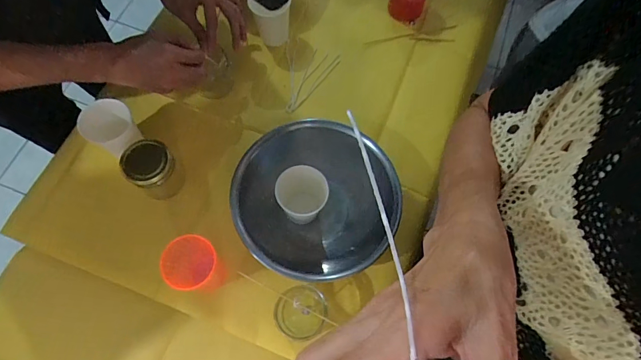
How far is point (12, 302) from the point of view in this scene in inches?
22.71

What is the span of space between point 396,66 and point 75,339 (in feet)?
2.344

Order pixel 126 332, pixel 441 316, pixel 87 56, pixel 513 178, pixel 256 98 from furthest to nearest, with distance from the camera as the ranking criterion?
pixel 256 98 > pixel 126 332 > pixel 87 56 > pixel 513 178 > pixel 441 316

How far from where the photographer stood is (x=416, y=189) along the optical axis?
2.102 ft

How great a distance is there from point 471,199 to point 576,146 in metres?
0.076

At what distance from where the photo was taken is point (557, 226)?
0.262 metres

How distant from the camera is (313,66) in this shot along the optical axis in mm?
720

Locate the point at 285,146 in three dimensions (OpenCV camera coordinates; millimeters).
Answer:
(-53, -52, 584)

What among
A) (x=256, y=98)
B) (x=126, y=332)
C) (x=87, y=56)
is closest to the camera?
(x=87, y=56)

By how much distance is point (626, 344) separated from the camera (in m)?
0.222

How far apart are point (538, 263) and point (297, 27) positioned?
71.0 centimetres

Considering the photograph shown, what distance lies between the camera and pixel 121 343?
0.570 metres

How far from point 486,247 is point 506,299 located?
1.19 inches

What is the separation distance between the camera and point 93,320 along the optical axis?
578 millimetres

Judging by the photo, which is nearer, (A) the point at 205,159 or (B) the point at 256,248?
(B) the point at 256,248

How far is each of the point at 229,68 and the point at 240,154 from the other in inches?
6.00

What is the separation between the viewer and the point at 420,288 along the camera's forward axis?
0.187 meters

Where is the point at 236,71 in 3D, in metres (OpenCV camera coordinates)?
(-0.146, -0.189, 0.662)

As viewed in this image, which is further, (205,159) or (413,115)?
(413,115)

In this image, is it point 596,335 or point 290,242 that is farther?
point 290,242

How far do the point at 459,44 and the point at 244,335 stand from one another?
0.667m

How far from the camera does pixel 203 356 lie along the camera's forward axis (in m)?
0.569

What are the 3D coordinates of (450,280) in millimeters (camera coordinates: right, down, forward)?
(65, 50, 189)
